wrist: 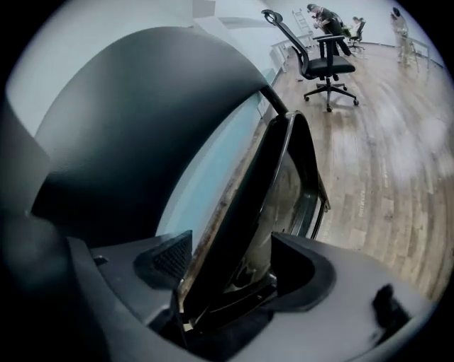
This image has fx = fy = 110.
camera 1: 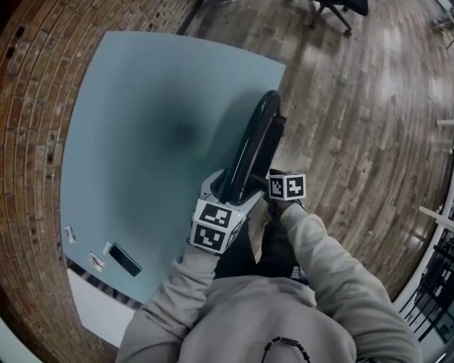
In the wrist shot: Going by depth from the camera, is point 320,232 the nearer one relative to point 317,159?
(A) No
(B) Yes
(B) Yes
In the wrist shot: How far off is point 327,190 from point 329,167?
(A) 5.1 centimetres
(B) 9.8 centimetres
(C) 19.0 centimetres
(C) 19.0 centimetres
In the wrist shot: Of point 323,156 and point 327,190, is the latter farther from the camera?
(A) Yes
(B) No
(B) No
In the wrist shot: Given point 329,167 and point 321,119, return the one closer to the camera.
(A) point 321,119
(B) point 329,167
(B) point 329,167
